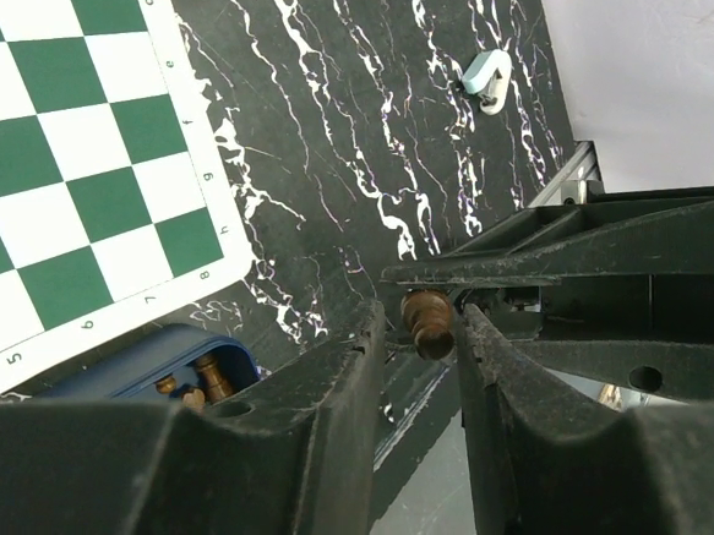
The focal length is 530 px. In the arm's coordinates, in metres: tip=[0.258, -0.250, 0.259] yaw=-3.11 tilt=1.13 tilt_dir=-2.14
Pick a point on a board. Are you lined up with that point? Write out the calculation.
Board: pixel (80, 229)
Where the gripper would land if lowered straight down: (97, 266)
Offset right in the picture ≈ -0.008 m
Offset up in the picture ≈ 0.021 m
Picture right, in the arm's axes = (cos(yaw), sin(yaw)) = (cos(-3.11), sin(-3.11)) = (-1.000, -0.032)
Picture up, in the arm's axes = (-sin(yaw), cos(yaw)) = (0.032, -1.000)
Move = offset right × picture right + offset up × picture up = -0.008 × (-1.000, -0.032) + 0.021 × (0.032, -1.000) = (0.009, -0.021) m
New position = tip + move = (0.258, -0.250) + (0.009, -0.021) = (0.267, -0.271) m
Distance to move = √(0.009² + (-0.021)²) = 0.023 m
Lined up (within 0.02 m)? 0.023 ≥ 0.02, so no
